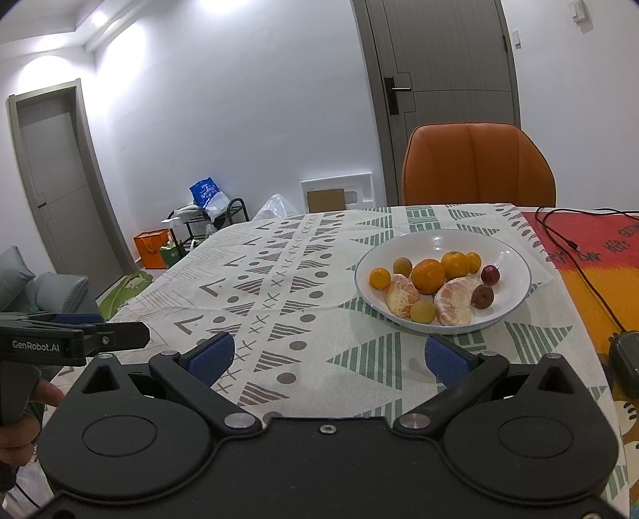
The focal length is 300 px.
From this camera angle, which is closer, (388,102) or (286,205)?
(388,102)

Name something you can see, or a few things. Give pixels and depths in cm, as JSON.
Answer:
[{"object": "tabletop", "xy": [280, 288], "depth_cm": 41.3}, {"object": "orange chair", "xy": [477, 164], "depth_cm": 75.8}, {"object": "white bowl", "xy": [515, 280], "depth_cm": 28.9}]

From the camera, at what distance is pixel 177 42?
151.1 cm

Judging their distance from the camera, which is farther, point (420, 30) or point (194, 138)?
point (194, 138)

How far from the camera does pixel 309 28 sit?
1368 mm

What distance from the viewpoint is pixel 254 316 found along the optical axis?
368mm

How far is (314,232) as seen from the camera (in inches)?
22.46

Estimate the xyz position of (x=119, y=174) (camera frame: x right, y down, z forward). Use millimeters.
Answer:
(-1943, -833, 2188)

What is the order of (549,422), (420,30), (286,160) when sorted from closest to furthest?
(549,422), (420,30), (286,160)

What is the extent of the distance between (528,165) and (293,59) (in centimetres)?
147.4

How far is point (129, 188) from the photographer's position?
7.358 ft

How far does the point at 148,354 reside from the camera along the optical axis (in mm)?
321

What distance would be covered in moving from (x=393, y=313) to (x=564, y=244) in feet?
1.093

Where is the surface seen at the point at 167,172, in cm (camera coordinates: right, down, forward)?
(-128.9, -73.2, 207.2)

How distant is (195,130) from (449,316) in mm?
2166

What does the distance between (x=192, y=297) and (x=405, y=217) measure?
0.404m

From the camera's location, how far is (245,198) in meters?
2.036

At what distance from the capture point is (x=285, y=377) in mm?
268
